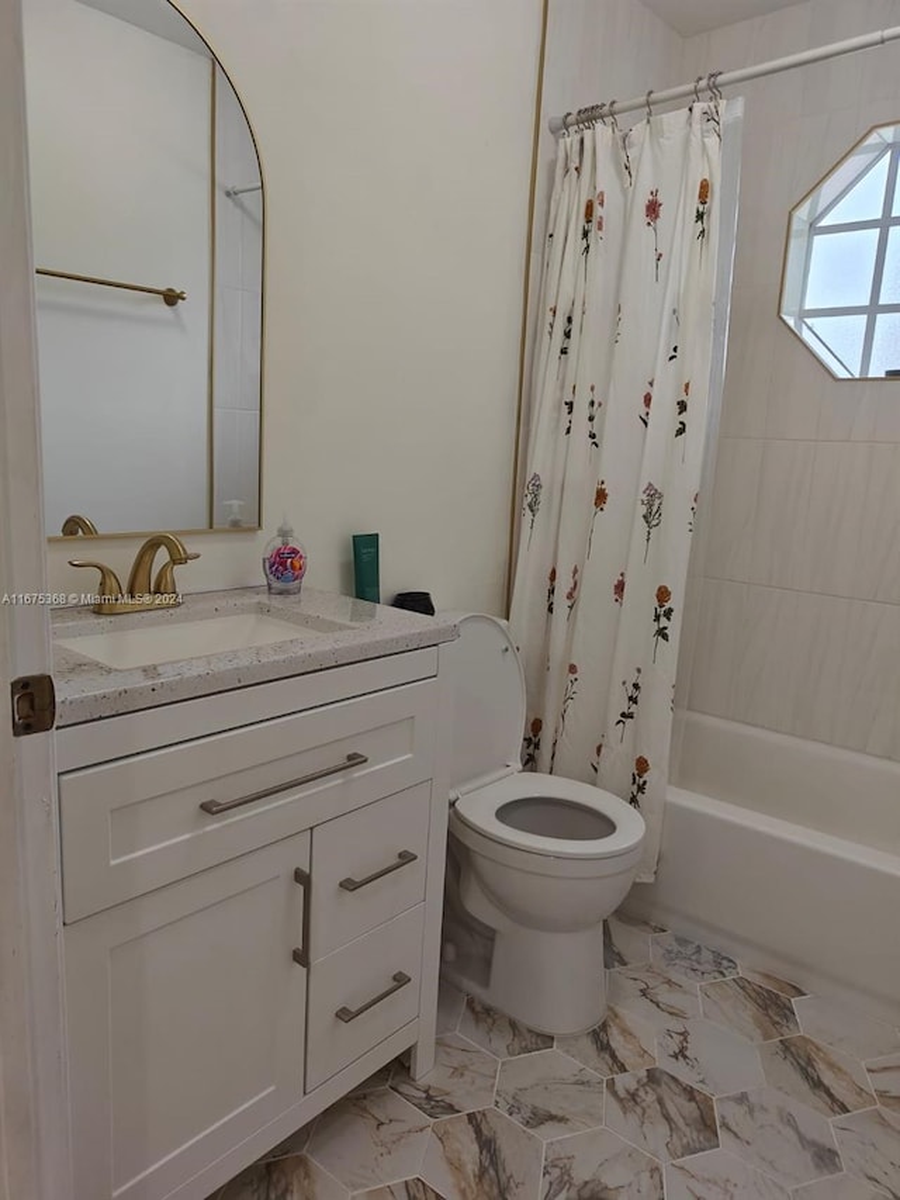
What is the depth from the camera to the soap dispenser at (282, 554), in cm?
163.5
